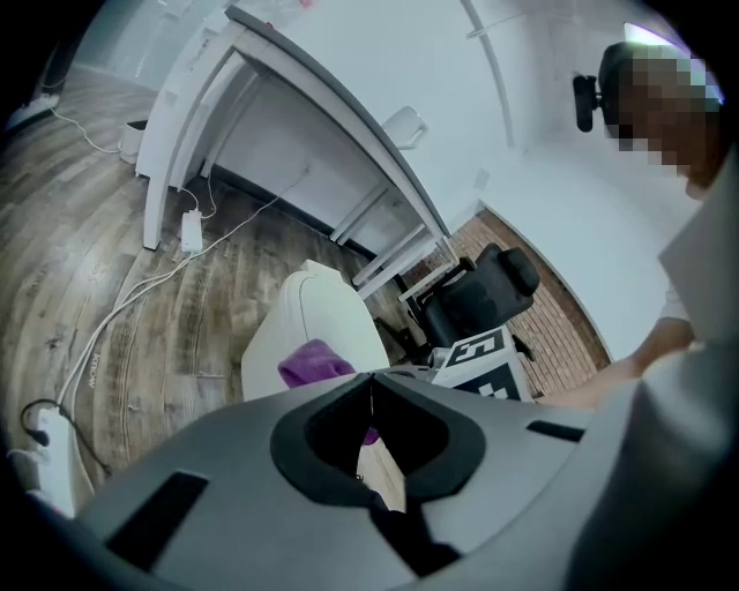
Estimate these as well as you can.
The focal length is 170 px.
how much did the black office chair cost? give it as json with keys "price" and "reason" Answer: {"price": null, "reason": "can't tell the price from a photo"}
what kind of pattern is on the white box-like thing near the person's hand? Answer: black and white square marker pattern
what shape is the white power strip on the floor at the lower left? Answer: long and rectangular
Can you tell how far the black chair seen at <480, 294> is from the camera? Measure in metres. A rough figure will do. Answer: 1.04 metres.
